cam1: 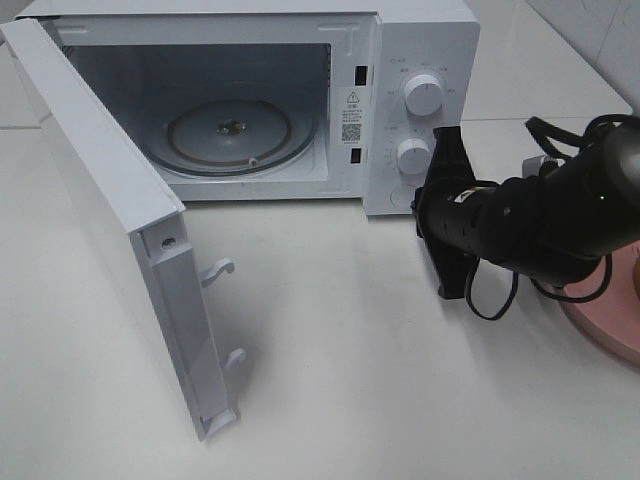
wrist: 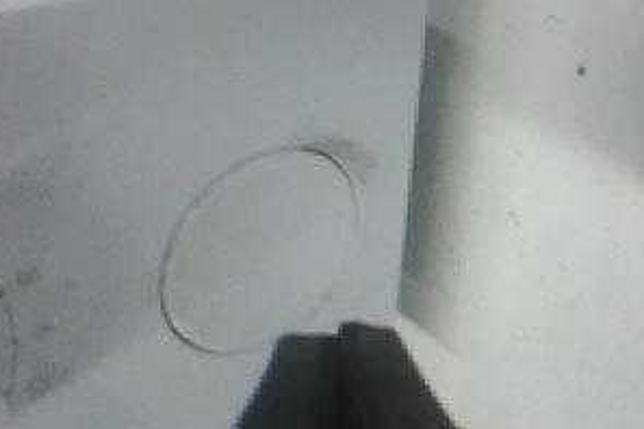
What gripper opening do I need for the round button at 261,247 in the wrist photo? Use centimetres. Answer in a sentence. The real-world width of the round button at 261,247 in the wrist photo is close to 3.5 cm.
